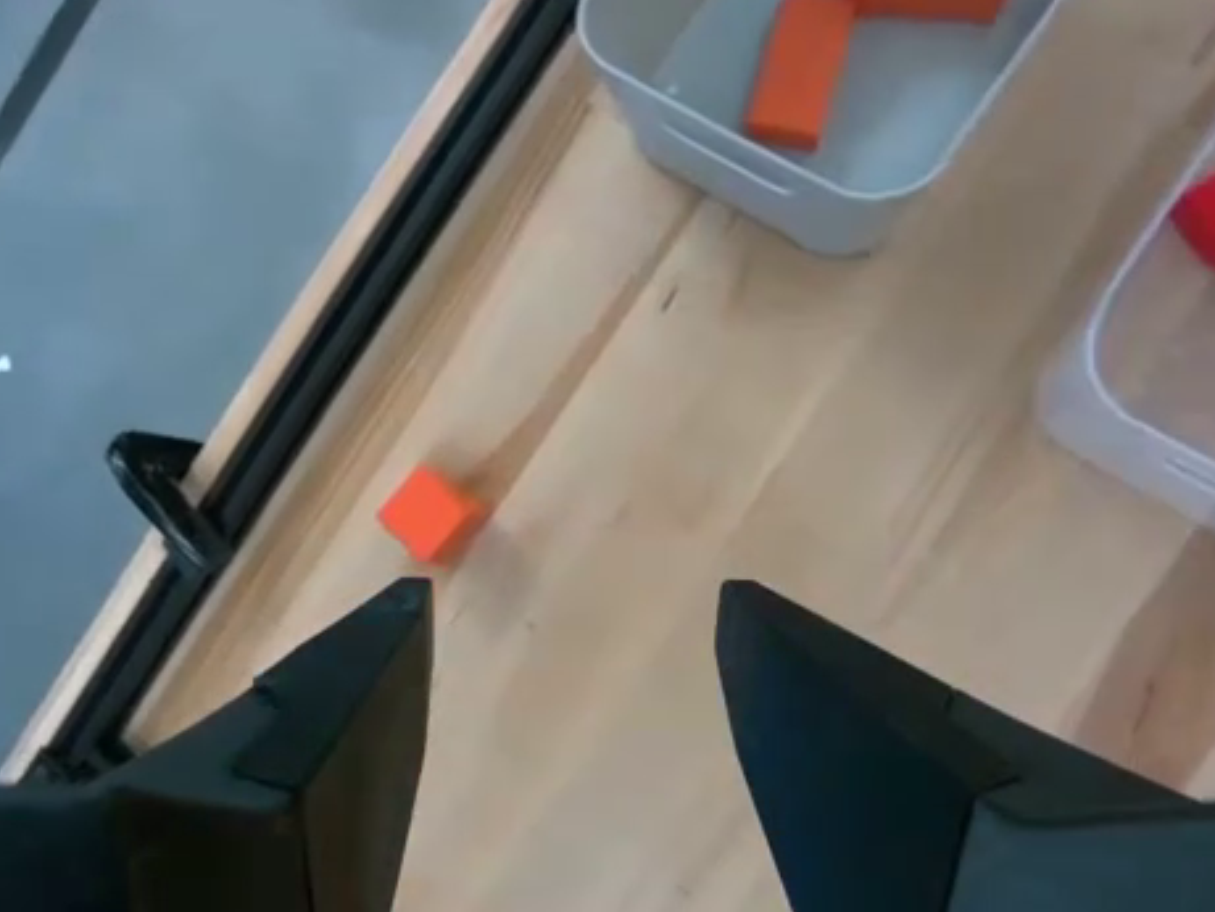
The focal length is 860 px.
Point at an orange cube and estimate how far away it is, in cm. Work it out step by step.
Position in the image: (430, 515)
Edge pixels: (398, 489), (465, 545)
Apparent size = √((465 − 398)² + (545 − 489)²) = 87 px
Real size ≈ 3.7 cm
Depth = focal length × real size ÷ apparent size = 860 × 3.7 ÷ 87 = 36.6 cm
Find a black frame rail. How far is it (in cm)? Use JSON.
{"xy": [336, 359], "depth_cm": 39.3}
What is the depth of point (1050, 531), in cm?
32.1
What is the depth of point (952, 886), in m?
0.06
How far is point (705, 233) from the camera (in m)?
0.37
